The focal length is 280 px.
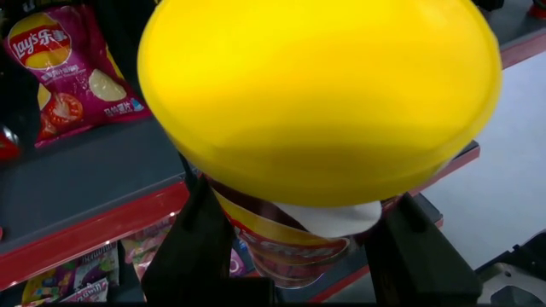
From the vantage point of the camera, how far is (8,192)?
35.2 cm

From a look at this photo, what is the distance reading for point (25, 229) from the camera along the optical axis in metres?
0.308

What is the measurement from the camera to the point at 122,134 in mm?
411

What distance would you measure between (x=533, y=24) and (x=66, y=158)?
0.871m

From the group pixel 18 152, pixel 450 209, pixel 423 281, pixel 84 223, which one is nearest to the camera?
pixel 423 281

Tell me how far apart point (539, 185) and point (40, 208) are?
2.079 metres

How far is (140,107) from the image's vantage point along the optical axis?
1.402 ft

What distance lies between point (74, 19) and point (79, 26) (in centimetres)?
1.1

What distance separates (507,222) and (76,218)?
5.784ft

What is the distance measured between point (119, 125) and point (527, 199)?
1894 mm

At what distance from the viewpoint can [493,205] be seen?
142.2 cm

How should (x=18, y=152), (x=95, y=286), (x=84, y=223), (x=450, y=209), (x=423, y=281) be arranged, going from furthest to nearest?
(x=450, y=209)
(x=95, y=286)
(x=18, y=152)
(x=84, y=223)
(x=423, y=281)

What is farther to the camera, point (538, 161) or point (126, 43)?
point (538, 161)

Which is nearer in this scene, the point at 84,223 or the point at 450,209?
the point at 84,223

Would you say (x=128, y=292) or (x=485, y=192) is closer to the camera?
(x=128, y=292)

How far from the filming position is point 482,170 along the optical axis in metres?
1.539

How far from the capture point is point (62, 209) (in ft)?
1.057

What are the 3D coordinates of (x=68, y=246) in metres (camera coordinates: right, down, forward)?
(-0.232, 0.101, 0.311)

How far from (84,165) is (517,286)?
23.76 inches

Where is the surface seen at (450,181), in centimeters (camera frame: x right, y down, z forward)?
(95.8, 13.1, 148.4)

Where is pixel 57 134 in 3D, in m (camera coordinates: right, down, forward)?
(-0.318, -0.033, 0.405)

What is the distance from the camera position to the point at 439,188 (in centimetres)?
145.8

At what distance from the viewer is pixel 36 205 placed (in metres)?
0.332
